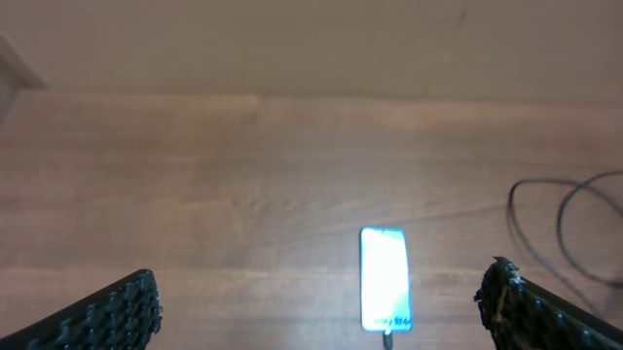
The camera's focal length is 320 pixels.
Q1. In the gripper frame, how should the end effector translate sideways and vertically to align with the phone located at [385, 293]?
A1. You'd move 11.4 centimeters to the right and 30.8 centimeters down.

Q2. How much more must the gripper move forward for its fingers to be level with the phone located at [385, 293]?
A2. 29.0 centimeters more.

